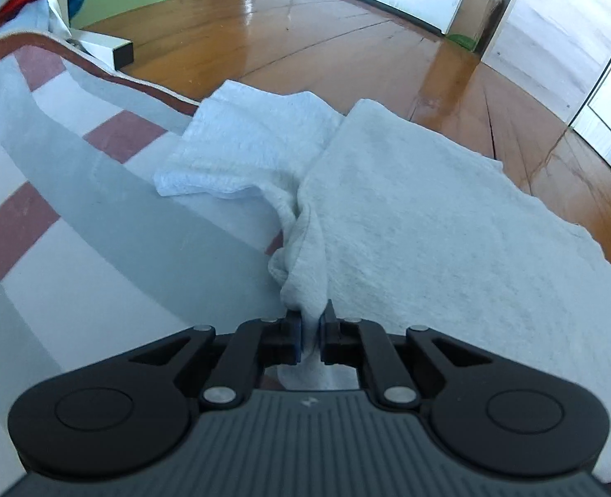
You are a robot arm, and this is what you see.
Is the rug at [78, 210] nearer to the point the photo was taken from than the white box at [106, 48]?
yes
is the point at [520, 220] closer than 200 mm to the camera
no
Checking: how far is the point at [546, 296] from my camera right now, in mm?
roughly 227 mm
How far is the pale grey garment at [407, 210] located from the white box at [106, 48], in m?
roughly 0.408 m
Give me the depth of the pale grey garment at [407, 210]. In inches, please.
roughly 9.5 in
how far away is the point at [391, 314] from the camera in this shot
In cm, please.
roughly 18.5 cm
